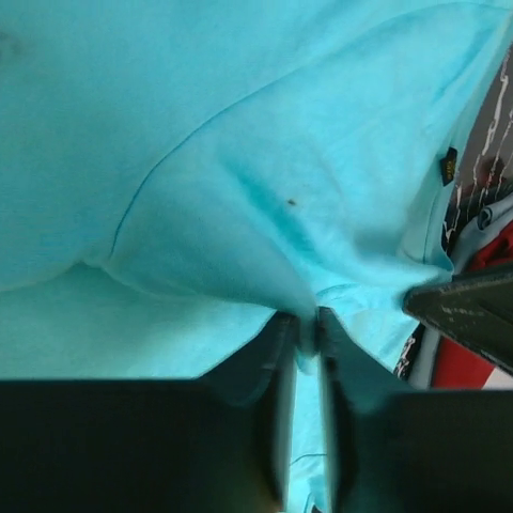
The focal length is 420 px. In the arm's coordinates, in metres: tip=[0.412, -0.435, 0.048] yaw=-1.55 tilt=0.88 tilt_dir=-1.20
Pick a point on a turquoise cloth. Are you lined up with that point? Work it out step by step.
Turquoise cloth: at (232, 155)
Spot straight below the gripper: (304, 313)
Gap right in the picture ~ -0.012 m
Gap up in the picture ~ 0.057 m
Picture right, in the arm's axes = (cos(yaw), sin(yaw)) = (cos(-1.55), sin(-1.55)) = (0.021, -1.000)
Picture up, in the arm's axes = (-sin(yaw), cos(yaw)) = (1.000, 0.021)
Move = gap right * picture right + gap up * picture up = -0.012 * (0.021, -1.000) + 0.057 * (1.000, 0.021) = (0.057, 0.013) m
Target = tip + move = (0.412, -0.435) + (0.057, 0.013) = (0.469, -0.422) m
Length of the move = sqrt(0.057**2 + 0.013**2) = 0.058 m
Lined up (within 0.02 m)? 0.058 >= 0.02, so no
